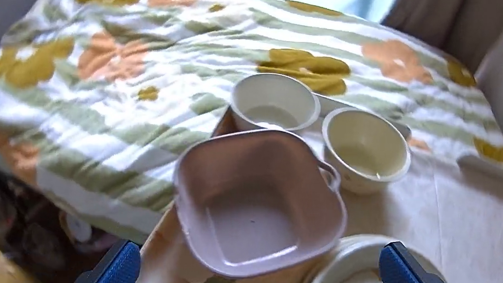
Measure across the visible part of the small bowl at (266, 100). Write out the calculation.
True size ≈ 11.8 cm
Opposite edges: (230, 101), (319, 103)
Size in pixels = √((319 - 230)² + (103 - 101)²) = 89 px
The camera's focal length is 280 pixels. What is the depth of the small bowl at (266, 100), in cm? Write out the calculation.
Distance = focal length × true size / size in pixels = 280 × 11.8 / 89 = 37.1 cm
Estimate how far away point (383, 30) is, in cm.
103.2
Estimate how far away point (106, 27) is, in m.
0.777
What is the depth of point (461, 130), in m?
0.769
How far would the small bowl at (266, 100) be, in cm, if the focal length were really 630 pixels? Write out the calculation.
Distance = focal length × true size / size in pixels = 630 × 11.8 / 89 = 83.5 cm
